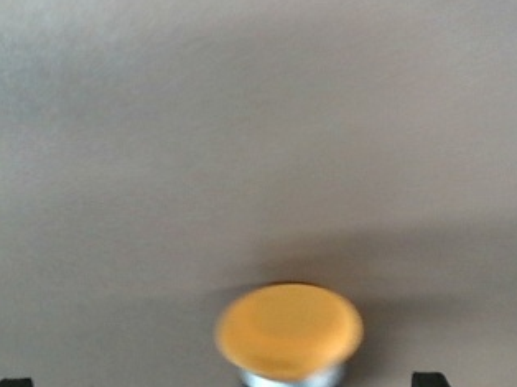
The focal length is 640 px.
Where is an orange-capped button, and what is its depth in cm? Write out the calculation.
Position in the image: (292, 335)
Edges: (288, 284), (288, 382)
Size in the image = 382 - 284 = 98 px
Real size ≈ 2.9 cm
Distance from the camera = focal length * real size / size in the image = 640 * 2.9 / 98 = 18.9 cm
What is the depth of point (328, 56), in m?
0.17
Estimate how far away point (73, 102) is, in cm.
19.1
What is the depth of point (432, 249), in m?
0.18
